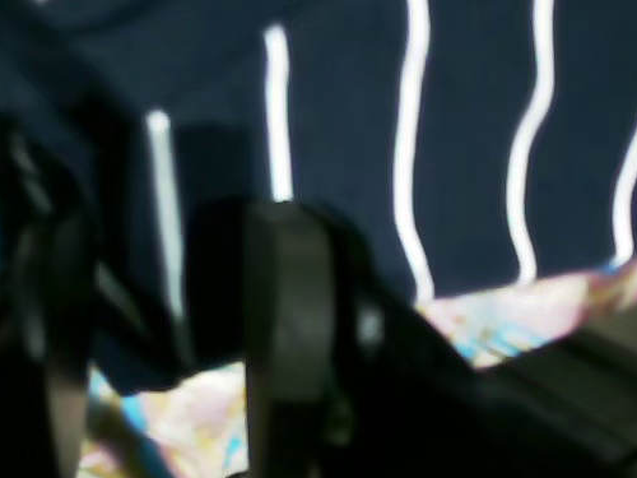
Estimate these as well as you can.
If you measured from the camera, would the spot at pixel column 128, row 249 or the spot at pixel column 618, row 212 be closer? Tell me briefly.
It looks like the spot at pixel column 128, row 249 is nearer.
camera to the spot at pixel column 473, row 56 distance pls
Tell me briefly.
About 18.7 cm from the camera.
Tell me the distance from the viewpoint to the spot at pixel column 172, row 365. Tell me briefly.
About 16.8 cm from the camera.
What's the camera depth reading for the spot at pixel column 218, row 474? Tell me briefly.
About 19.0 cm from the camera.
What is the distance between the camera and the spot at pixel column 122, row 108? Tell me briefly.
It's about 15.6 cm away.
